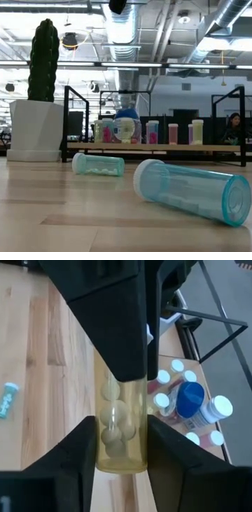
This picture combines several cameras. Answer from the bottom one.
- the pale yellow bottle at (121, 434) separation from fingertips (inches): 0.6
